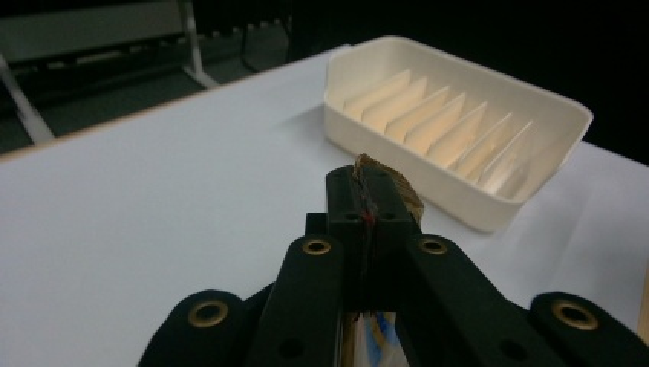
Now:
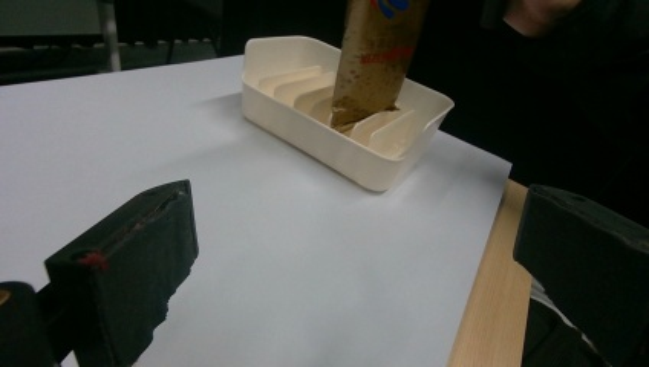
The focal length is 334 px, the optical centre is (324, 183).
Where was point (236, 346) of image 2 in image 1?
out of view
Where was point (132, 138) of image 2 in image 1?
[218, 178]
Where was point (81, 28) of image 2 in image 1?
[166, 28]
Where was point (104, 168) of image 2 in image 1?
[195, 220]
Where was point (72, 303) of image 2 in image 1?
on the gripper
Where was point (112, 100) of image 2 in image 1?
[197, 131]
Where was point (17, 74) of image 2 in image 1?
[120, 77]
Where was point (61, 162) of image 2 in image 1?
[156, 215]
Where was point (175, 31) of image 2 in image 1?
[247, 15]
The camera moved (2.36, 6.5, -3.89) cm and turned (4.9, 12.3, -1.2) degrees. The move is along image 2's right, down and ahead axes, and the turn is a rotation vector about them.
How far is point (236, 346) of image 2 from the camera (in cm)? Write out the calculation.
In image 1: out of view, so can't triangulate
Depth ≈ 19.9 cm
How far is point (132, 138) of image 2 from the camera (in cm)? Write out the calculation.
In image 1: (218, 178)
Lens distortion: small
With the camera's turn undone = (218, 178) rotated by (-4.9, -12.3, 1.2) degrees = (131, 204)
Shift in y = 204 - 138 = 66 px
Pixels from centre = 204 - 183 = 21 px
Depth = (focal length · move down - pixels from centre · move ahead) / shift = (334 · 6.5 - 21 · (-3.89)) / 66 = (2171 - (-81.69)) / 66 = 2252.69 / 66 = 34.1 cm
